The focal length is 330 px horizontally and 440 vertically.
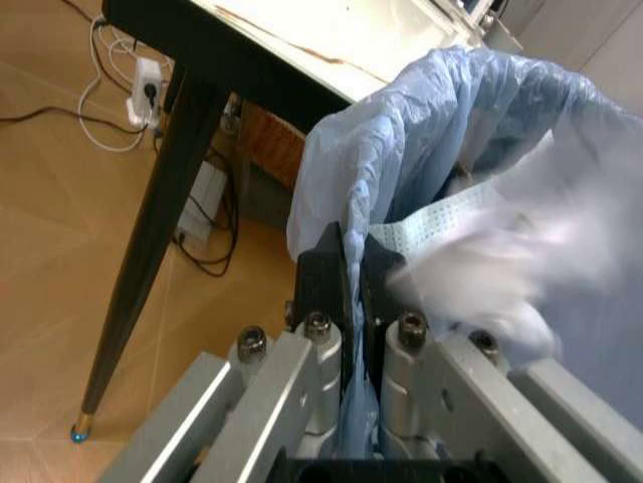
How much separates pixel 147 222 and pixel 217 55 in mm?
216

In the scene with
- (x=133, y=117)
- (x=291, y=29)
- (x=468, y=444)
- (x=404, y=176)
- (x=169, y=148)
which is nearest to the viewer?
(x=468, y=444)

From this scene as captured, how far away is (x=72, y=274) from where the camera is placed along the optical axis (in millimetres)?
791

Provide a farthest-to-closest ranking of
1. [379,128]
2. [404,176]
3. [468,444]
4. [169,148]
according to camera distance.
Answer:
[169,148] > [404,176] > [379,128] > [468,444]

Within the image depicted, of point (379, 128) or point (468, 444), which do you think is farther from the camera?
point (379, 128)

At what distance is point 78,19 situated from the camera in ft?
3.779

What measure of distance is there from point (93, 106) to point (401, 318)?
4.107 ft

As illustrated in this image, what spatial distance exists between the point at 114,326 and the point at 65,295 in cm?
41.4

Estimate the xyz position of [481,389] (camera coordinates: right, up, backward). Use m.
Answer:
(0.035, -0.023, -0.069)

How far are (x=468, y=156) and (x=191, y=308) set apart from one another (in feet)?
2.895

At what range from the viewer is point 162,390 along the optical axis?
2.589 feet

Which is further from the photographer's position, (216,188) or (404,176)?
(216,188)

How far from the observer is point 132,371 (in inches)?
30.66

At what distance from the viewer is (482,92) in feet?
0.584

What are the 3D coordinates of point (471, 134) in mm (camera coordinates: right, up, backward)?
(87, 48, -182)

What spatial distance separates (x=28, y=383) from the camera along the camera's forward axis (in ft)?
2.151

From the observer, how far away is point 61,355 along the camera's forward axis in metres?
0.706

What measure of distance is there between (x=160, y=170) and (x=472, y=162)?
321 mm

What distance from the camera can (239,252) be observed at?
1.097 metres

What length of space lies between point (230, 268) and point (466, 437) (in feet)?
3.371

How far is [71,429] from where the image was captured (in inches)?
25.67

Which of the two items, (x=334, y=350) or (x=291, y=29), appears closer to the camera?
(x=334, y=350)

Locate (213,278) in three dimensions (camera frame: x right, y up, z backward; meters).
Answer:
(-0.327, -0.071, -1.003)
